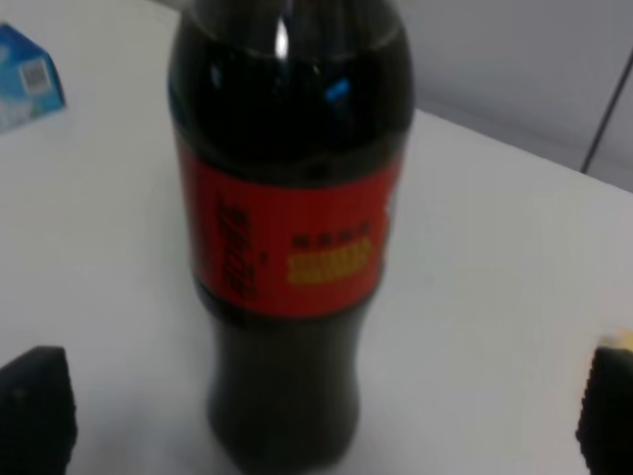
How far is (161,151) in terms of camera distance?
1.389 ft

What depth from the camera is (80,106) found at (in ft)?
1.478

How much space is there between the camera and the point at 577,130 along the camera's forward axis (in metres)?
0.452

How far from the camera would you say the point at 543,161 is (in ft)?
1.494

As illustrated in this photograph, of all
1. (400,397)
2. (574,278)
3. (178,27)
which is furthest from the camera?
(178,27)

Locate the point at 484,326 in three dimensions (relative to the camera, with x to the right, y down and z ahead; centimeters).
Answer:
(9.0, 4.7, 33.3)

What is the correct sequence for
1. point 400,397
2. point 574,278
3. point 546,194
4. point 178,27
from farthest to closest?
point 178,27 > point 546,194 > point 574,278 > point 400,397

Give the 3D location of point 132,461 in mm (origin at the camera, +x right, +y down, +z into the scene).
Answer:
(-77, 94, 262)

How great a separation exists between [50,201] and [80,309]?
0.295ft

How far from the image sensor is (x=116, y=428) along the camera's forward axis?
0.894 feet

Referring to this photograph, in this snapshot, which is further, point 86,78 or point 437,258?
point 86,78

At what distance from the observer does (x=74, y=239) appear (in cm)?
35.6

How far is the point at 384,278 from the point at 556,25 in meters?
0.212

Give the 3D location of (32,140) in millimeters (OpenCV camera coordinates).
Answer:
(-189, -64, 417)

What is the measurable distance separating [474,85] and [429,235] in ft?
0.498

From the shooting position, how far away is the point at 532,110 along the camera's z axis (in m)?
0.460

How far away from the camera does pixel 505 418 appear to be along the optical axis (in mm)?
291

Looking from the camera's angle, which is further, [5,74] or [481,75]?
[481,75]

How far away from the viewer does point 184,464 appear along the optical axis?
26.3 cm

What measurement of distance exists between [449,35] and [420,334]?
0.244 metres

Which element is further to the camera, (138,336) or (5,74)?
(5,74)

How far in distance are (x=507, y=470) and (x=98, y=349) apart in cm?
19.6

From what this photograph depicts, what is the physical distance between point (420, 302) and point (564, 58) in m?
0.210
